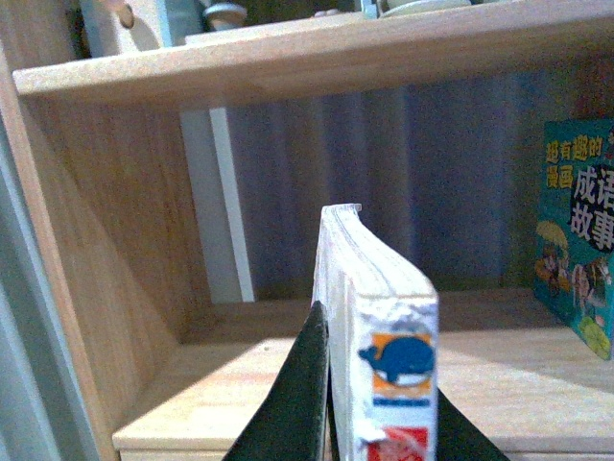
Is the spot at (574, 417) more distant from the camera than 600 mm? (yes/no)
No
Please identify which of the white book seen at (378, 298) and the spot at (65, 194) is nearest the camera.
The white book seen at (378, 298)
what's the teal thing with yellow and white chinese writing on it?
it looks like a chinese book of idiom stories.
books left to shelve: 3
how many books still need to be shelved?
there are 3 books left to shelve.
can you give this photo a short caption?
a gripper's view of a light wooden shelf with a couple of books.
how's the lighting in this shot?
pretty dim, especially inside the shelf
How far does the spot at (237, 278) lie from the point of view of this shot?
~744 mm
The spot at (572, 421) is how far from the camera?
~329 mm
